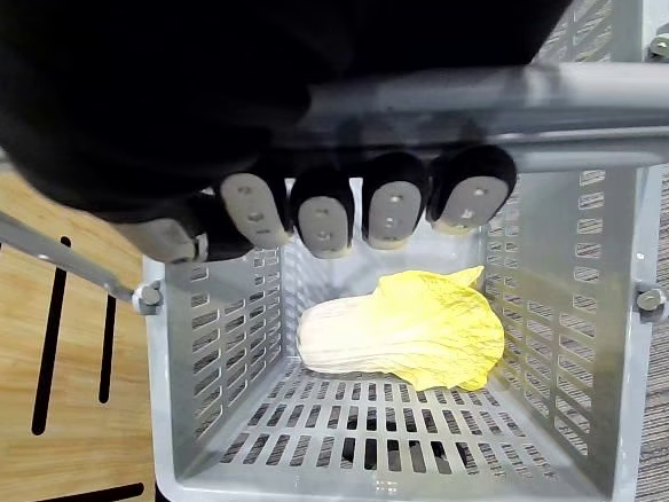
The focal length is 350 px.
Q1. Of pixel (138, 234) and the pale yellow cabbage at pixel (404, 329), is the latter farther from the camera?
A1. Yes.

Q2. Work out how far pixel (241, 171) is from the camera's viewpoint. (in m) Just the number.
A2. 0.070

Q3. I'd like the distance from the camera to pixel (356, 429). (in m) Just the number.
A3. 0.259

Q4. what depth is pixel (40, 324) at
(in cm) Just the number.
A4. 39.6

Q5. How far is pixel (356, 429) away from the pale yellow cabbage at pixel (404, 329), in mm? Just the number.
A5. 107

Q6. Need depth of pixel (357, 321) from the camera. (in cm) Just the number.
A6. 34.6

